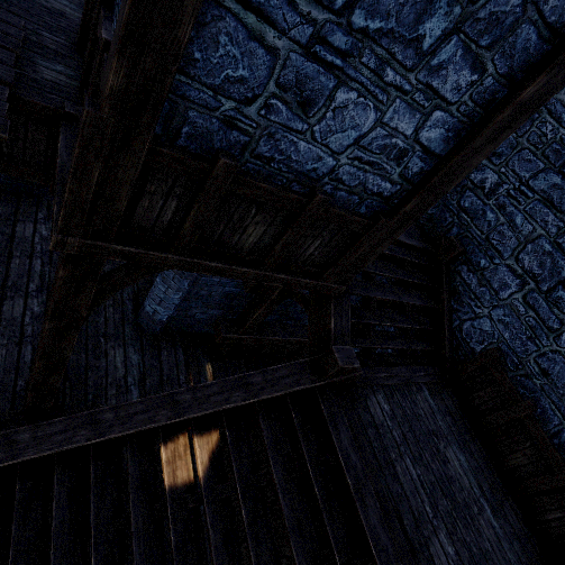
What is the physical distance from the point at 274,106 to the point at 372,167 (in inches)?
47.9

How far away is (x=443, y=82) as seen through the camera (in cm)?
298

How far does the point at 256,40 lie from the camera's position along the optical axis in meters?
2.32

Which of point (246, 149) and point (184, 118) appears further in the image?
point (246, 149)

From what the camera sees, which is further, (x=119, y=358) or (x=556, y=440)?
(x=119, y=358)

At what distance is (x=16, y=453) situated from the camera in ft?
12.3

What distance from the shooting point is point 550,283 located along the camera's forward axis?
19.4 feet

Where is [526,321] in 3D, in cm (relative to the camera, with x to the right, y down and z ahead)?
(400, 67, 609)

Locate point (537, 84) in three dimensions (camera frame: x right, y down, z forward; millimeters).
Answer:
(2078, -1610, 3107)

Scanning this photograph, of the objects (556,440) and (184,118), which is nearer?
(184,118)

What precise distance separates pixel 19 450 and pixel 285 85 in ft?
14.8

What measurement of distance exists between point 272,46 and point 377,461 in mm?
4602

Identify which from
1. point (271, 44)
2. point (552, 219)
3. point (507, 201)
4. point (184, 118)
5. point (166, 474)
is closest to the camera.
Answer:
point (271, 44)

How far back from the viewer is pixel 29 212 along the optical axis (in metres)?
7.39

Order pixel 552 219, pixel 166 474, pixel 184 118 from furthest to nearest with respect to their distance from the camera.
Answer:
pixel 552 219, pixel 166 474, pixel 184 118

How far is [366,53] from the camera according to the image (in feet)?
8.53

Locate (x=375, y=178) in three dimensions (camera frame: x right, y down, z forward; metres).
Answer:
(0.90, -1.01, 3.60)

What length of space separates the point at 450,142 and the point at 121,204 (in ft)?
9.91

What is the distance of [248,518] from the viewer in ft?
12.3

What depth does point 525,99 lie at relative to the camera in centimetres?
319

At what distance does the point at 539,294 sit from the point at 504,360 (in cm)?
121

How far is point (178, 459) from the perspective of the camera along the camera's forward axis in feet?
13.4

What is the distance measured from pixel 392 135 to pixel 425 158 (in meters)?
0.55
